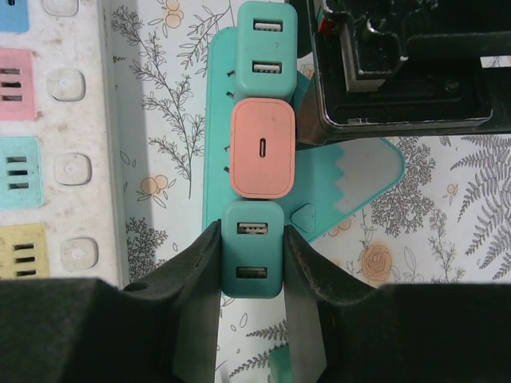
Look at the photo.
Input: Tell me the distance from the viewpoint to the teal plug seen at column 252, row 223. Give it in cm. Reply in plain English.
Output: 12.8 cm.
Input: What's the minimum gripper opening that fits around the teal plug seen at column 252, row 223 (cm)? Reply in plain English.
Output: 2.1 cm wide.
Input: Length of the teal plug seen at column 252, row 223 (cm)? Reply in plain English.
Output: I'd guess 3.9 cm.
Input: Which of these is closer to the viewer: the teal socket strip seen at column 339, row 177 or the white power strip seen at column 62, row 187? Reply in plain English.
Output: The white power strip is in front.
